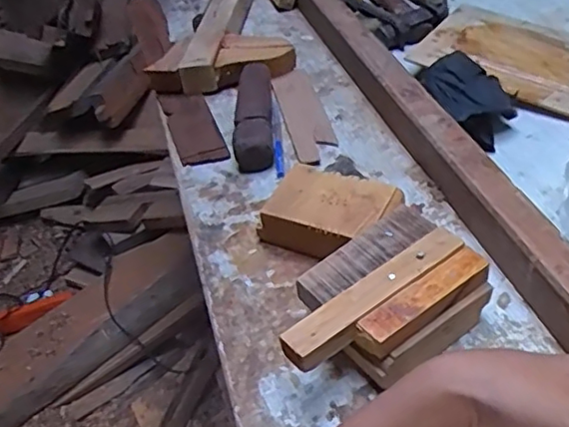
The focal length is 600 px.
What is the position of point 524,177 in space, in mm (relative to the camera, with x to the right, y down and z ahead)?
(226, -34, 562)

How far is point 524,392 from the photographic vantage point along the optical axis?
0.283 metres

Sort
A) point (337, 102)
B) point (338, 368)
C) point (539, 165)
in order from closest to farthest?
point (338, 368)
point (539, 165)
point (337, 102)

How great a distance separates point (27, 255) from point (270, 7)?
3.697 ft

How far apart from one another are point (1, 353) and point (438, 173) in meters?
1.205

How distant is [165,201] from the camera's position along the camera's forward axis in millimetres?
1406

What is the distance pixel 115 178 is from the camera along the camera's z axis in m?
1.632

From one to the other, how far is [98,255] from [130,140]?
0.347 m

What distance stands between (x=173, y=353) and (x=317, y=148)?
0.892 m

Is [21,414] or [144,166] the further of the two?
[144,166]

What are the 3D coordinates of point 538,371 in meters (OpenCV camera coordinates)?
(0.123, 0.076, 0.289)

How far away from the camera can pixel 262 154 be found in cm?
60.1

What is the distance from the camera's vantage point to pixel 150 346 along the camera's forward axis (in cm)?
132.1

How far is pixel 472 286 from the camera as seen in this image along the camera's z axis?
420 mm

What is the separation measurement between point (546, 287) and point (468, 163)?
13.1 cm

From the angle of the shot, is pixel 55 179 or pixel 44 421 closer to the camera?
pixel 44 421

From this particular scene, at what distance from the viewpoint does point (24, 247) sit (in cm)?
167.9

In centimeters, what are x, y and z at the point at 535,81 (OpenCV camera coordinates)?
(26.5, -14.0, 63.2)

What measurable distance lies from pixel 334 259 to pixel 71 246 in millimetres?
1297

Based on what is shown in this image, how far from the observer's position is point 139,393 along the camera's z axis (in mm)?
1294

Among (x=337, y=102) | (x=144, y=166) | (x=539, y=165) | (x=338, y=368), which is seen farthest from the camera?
(x=144, y=166)

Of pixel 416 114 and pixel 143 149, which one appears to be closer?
pixel 416 114

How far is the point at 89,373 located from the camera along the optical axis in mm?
1296
